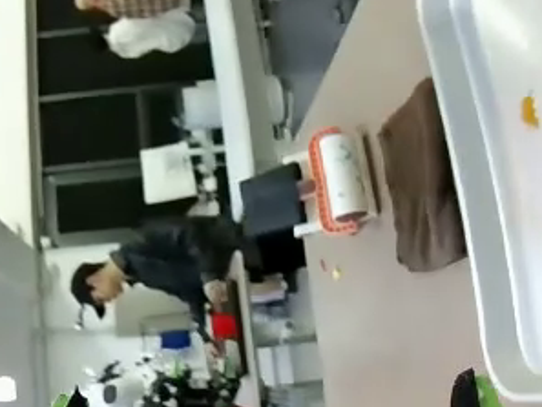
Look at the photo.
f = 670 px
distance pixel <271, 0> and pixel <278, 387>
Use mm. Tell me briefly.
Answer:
Roughly 3254 millimetres in a straight line.
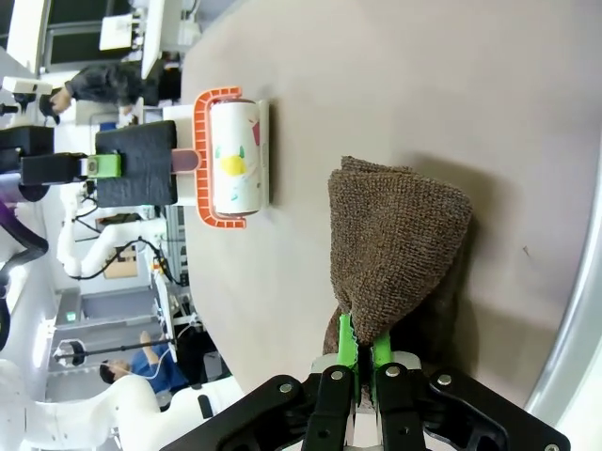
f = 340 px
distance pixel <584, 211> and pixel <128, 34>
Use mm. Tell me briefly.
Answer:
Roughly 5031 millimetres in a straight line.
